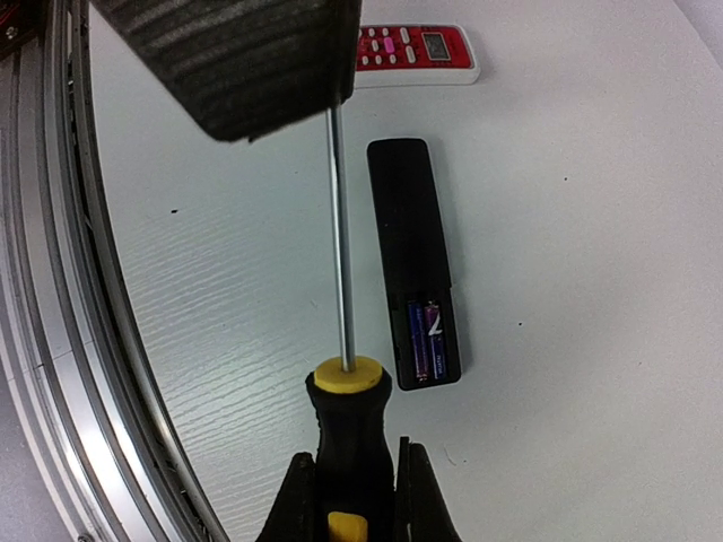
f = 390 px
What does the remote measure across?
Answer:
39 millimetres
How far is the screwdriver at column 350, row 439 from the remote at column 406, row 216?
Answer:
165 millimetres
How much length does the remote have?
Answer:
149 millimetres
